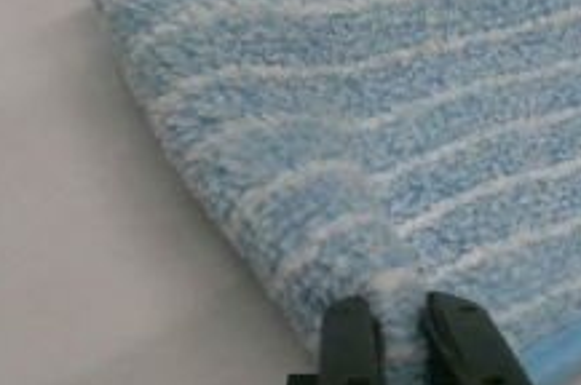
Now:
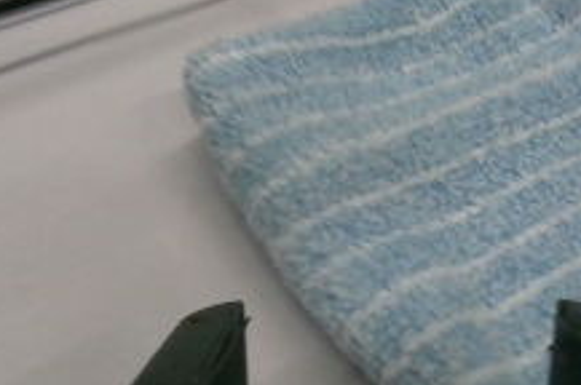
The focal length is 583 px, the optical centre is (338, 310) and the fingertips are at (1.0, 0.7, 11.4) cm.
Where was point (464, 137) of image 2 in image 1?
[390, 34]
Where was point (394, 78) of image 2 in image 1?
out of view
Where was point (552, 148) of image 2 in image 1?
[489, 62]
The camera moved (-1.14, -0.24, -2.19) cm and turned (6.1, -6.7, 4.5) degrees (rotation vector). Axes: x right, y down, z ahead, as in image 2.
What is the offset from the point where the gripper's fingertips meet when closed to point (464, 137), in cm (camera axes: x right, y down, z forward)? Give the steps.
Match in image 1: (390, 34)
Lens distortion: small
Corrected for the turn = (390, 34) rotated by (-6.1, 6.7, -4.5) degrees = (437, 97)
Shift in y = 97 - 137 = -40 px
Pixels from centre = 97 - 310 = -213 px
Depth = (focal length * move down - pixels from centre * move ahead) / shift = (583 * (-0.24) - (-213) * (-2.19)) / (-40) = (-139.92 - 466.47) / (-40) = -606.39 / (-40) = 15.2 cm
Right of the camera = (x - centre x) * depth / focal length = (464 - 338) * 15.2 / 583 = 3.3 cm
Down from the camera = (y - centre y) * depth / focal length = (137 - 310) * 15.2 / 583 = -4.5 cm
From the fingertips = (right, down, depth) - fingertips = (3.3, -4.5, 15.2) - (1.0, 0.7, 11.4) = (2.3, -5.2, 3.8) cm
Between the fingers? no
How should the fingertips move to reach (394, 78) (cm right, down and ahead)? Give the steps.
Match in image 1: out of view, so can't triangulate
Depth by eye: about 16.3 cm
Right of the camera = (x - centre x) * depth / focal length = (394 - 338) * 16.3 / 583 = 1.6 cm
Down from the camera = (y - centre y) * depth / focal length = (78 - 310) * 16.3 / 583 = -6.5 cm
From the fingertips = (right, down, depth) - fingertips = (1.6, -6.5, 16.3) - (1.0, 0.7, 11.4) = (0.6, -7.2, 4.9) cm
Between the fingers? no
